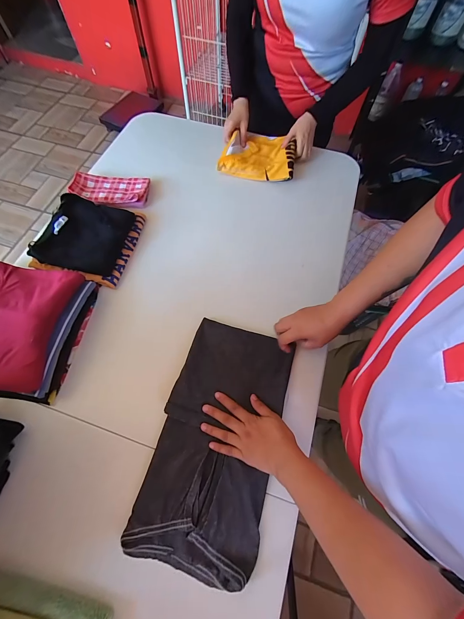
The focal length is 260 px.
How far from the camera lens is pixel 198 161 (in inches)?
34.27

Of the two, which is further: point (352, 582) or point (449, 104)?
point (449, 104)

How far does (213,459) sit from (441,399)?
1.198ft

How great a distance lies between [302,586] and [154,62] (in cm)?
302.3

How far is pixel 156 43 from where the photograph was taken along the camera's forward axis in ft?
5.868

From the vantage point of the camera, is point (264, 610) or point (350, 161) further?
point (350, 161)

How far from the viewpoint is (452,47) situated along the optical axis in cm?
136.5

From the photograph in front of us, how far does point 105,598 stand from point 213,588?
15.6 centimetres

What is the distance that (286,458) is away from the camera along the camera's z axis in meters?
0.377

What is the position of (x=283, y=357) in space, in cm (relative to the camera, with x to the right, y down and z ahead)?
(9.9, 9.3, 50.0)

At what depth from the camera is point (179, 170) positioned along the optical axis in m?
0.888

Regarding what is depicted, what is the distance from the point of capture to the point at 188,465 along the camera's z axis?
0.435 metres

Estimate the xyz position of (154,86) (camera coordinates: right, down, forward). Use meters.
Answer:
(-0.629, -1.803, 2.079)

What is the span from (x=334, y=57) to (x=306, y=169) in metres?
0.257

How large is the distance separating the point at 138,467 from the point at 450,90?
2354 mm

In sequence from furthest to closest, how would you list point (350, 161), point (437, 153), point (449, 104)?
point (449, 104) > point (437, 153) > point (350, 161)

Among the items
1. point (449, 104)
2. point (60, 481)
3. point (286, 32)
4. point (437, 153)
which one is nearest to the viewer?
point (60, 481)

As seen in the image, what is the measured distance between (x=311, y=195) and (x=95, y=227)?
22.04 inches

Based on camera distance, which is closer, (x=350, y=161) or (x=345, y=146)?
(x=350, y=161)

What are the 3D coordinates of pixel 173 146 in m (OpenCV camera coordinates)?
(-0.190, -0.530, 0.834)

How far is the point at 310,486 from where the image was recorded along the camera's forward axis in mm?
328

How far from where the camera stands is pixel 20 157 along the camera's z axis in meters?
1.838

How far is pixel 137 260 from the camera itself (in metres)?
0.618
